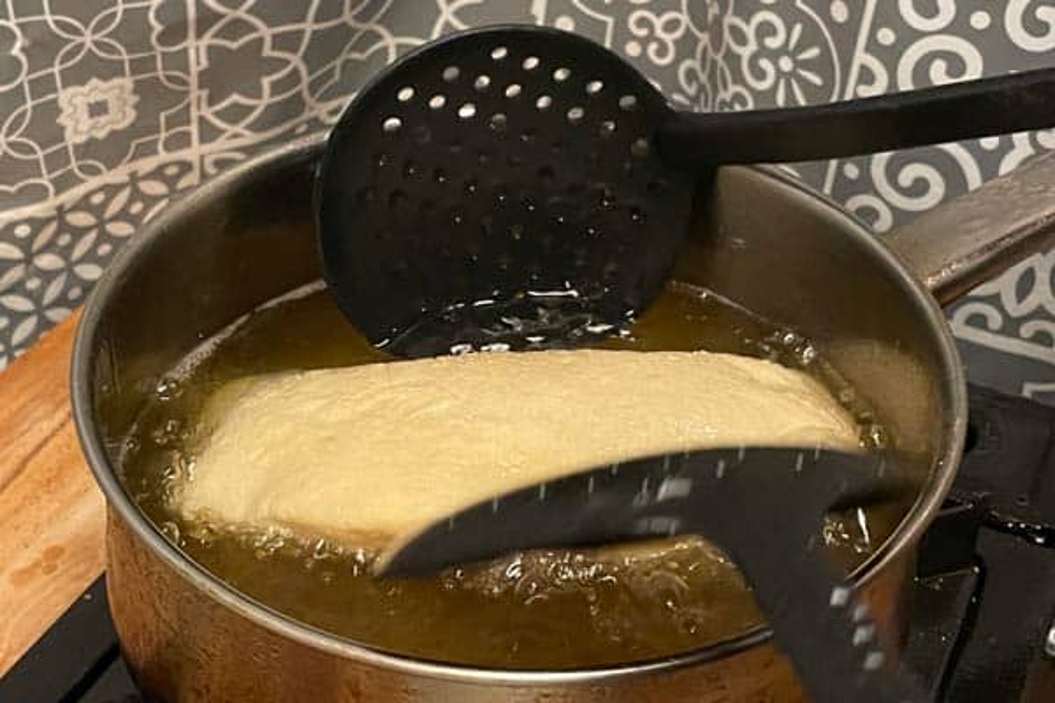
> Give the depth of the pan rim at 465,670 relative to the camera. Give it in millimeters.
453 mm
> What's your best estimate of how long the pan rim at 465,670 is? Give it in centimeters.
18.3 cm
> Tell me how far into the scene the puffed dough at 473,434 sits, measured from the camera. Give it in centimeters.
54.5 cm
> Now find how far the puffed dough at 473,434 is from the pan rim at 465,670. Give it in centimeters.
10.1 cm
